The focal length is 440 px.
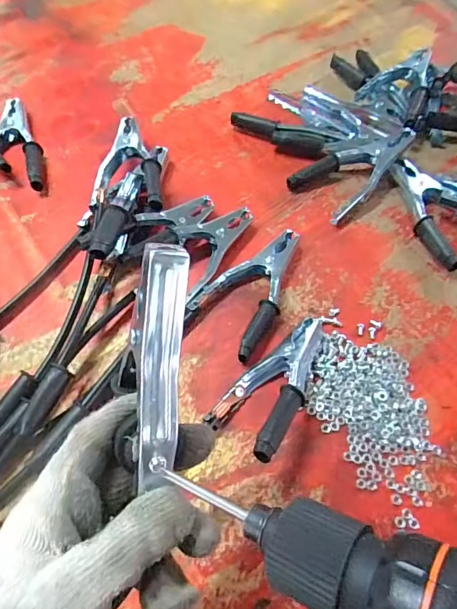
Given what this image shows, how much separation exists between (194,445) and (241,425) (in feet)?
0.556

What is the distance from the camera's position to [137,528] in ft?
0.618

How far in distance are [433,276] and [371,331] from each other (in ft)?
0.327

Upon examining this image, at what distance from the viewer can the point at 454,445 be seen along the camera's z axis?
37.9 centimetres

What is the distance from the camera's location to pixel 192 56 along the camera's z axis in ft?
2.072

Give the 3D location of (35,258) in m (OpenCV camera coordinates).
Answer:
(-0.210, -0.050, 0.480)

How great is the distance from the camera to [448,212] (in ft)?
1.636

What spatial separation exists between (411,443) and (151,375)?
274 mm

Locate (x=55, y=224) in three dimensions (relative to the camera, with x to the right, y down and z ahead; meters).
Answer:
(-0.197, -0.091, 0.502)

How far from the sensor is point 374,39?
65.8 cm

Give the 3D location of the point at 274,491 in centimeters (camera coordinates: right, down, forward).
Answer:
(3.8, 15.4, 36.2)

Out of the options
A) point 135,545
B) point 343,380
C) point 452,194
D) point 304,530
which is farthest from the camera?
point 452,194

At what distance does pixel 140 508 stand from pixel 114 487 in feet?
0.093

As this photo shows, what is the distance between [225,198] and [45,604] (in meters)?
0.422

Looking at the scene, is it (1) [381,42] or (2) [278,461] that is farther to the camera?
(1) [381,42]

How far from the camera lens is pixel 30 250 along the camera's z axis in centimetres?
48.4

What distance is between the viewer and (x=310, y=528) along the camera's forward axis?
0.468ft

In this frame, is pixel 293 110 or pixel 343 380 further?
pixel 293 110

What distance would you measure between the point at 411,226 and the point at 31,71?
0.554m

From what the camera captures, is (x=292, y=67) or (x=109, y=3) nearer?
(x=292, y=67)

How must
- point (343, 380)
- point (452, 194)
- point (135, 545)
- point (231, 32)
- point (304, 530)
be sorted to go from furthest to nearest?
point (231, 32) > point (452, 194) > point (343, 380) > point (135, 545) > point (304, 530)

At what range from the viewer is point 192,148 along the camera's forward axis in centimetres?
54.5

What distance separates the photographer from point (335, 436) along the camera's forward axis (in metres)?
0.383
